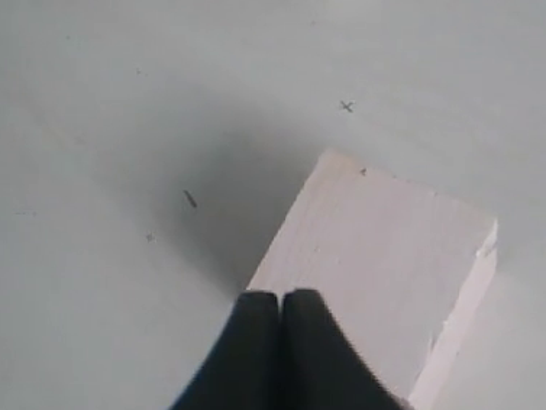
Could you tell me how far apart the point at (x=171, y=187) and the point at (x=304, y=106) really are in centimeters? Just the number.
9.3

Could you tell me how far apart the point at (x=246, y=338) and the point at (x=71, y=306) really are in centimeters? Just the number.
33.4

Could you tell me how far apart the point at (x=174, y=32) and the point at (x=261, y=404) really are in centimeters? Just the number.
41.3

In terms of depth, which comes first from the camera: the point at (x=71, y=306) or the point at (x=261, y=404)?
point at (x=261, y=404)

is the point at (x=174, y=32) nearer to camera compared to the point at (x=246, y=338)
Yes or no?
No.

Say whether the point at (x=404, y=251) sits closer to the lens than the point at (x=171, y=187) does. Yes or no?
Yes.

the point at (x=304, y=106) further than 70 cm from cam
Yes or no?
No.

